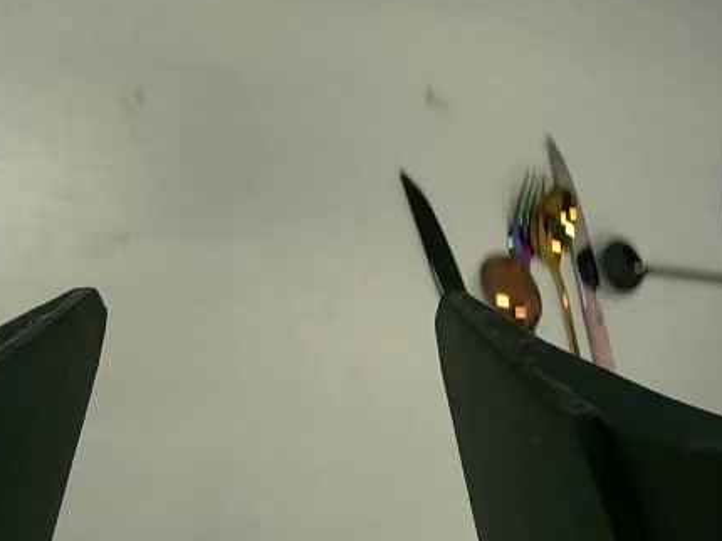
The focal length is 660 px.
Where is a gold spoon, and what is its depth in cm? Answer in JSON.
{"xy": [511, 293], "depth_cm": 41.0}
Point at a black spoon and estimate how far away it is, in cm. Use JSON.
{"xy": [623, 267], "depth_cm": 44.5}
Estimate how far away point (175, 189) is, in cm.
36.4
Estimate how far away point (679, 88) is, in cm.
50.6
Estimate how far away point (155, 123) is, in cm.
36.7
